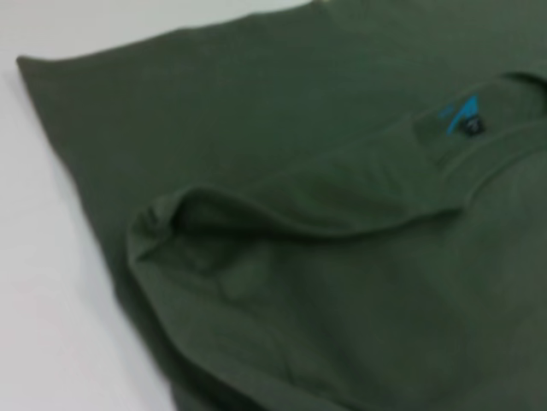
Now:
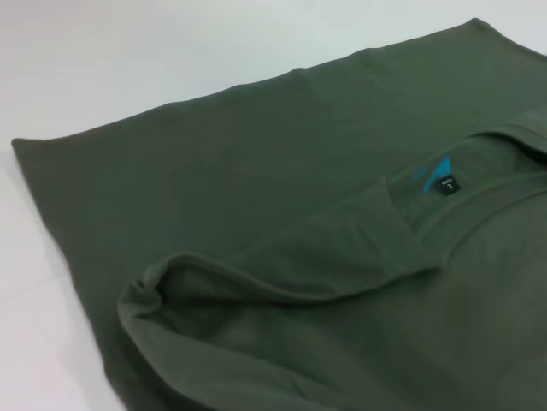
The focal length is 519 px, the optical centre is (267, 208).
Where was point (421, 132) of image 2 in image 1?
[447, 71]
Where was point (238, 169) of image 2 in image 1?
[254, 100]
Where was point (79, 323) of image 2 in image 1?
[88, 246]
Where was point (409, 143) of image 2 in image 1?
[435, 82]
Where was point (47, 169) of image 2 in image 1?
[53, 89]
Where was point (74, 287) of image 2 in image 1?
[84, 210]
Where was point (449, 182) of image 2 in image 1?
[475, 122]
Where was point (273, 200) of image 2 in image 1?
[290, 134]
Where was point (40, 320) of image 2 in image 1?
[48, 241]
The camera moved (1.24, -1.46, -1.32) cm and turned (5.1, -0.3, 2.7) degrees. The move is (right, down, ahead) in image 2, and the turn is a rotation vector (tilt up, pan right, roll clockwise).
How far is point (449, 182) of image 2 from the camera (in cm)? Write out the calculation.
Match in image 1: (475, 122)
Lens distortion: small
With the camera's turn undone = (475, 122) rotated by (-5.1, 0.3, -2.7) degrees = (473, 159)
Parallax in x = 473 − 449 = 24 px
Pixels from centre = 473 − 267 = 206 px
Depth = (focal length × move right − pixels from centre × move ahead) / parallax = (519 × 1.24 − 206 × (-1.32)) / 24 = (643.56 − (-271.92)) / 24 = 915.48 / 24 = 38.1 cm
